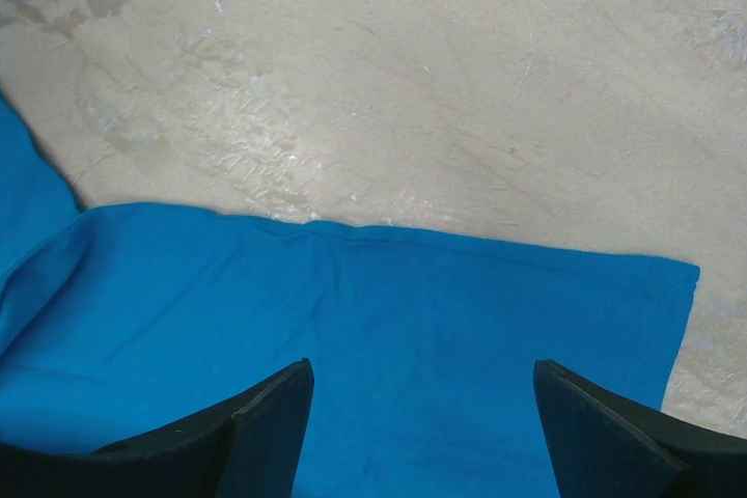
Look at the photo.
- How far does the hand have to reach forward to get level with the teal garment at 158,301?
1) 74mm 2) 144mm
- 1) 74mm
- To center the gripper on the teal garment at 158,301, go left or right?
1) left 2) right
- 1) left
